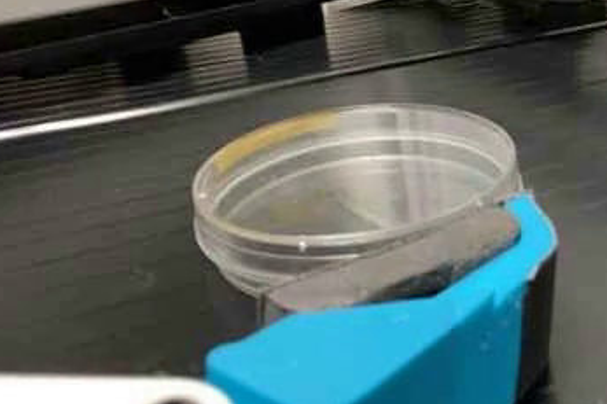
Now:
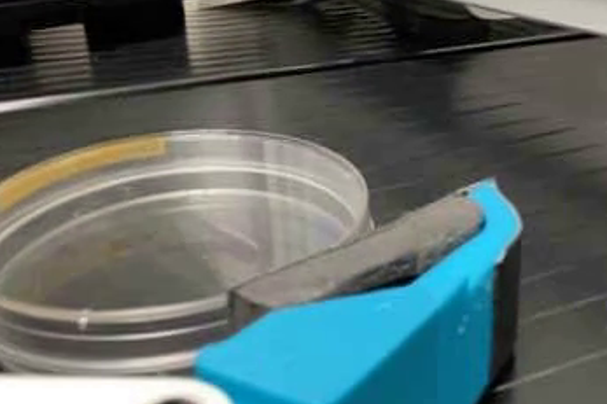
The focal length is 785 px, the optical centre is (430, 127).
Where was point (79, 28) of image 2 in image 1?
[235, 36]
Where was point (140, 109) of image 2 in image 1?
[304, 96]
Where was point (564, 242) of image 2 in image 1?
out of view
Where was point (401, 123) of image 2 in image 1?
[535, 95]
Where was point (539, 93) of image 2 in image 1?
out of view
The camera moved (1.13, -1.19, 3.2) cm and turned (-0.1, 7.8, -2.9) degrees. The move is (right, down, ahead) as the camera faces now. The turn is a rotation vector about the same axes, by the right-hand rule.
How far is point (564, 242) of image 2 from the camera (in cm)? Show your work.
Same point in image 1: out of view, so can't triangulate
Estimated depth ≈ 22.2 cm
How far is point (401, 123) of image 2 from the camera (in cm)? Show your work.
Same point in image 1: (535, 95)
Lens distortion: small
With the camera's turn undone = (535, 95) rotated by (0.1, -7.8, 2.9) degrees = (429, 97)
Shift in x = 429 - 401 = 28 px
Pixels from centre = 429 - 430 = -1 px
Depth = (focal length × move right - pixels from centre × move ahead) / shift = (785 × 1.13 - (-1) × 3.2) / 28 = (887.05 - (-3.2)) / 28 = 890.25 / 28 = 31.8 cm
